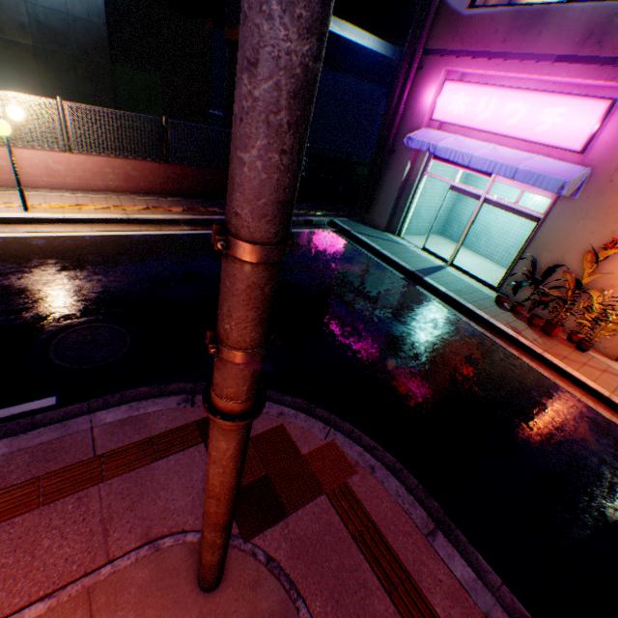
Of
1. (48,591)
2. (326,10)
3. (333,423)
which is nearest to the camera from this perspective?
(326,10)

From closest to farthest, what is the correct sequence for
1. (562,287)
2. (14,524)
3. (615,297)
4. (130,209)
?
(14,524), (615,297), (562,287), (130,209)

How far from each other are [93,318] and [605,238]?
1120cm

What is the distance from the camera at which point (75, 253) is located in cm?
677

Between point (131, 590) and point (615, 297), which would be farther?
point (615, 297)

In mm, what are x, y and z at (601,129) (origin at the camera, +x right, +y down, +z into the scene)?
(6994, -4289, 7398)

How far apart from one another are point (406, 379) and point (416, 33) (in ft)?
36.1

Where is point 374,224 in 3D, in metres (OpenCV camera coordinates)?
(2.70, -3.50, 12.81)

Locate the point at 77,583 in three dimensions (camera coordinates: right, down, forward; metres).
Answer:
(-1.87, 2.22, 2.50)

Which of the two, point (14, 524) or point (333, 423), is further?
point (333, 423)

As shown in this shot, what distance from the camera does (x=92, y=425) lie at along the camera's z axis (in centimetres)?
356

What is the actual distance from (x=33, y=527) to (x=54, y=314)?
140 inches

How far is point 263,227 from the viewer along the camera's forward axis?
895 mm

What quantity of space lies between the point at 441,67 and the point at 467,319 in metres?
7.93

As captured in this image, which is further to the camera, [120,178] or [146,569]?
[120,178]

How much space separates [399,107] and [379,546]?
40.1 feet

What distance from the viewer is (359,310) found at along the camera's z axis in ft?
24.4

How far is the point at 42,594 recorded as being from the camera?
2.40 m

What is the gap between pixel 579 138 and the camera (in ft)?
24.2

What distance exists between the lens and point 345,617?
106 inches

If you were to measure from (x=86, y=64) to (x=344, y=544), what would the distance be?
22.1 meters

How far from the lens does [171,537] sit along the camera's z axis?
288 centimetres

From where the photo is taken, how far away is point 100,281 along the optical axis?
615 cm
